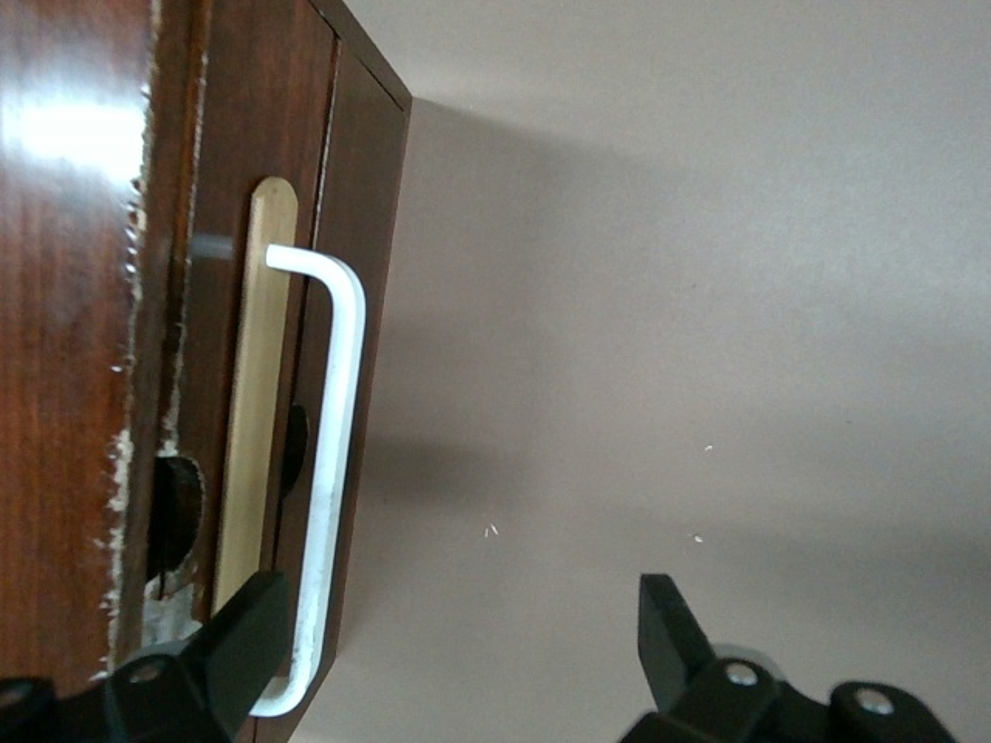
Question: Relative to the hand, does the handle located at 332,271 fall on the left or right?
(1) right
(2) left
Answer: 2

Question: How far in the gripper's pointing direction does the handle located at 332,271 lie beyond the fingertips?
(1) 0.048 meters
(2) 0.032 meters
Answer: 2

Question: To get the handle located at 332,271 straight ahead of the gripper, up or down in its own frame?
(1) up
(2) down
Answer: 1

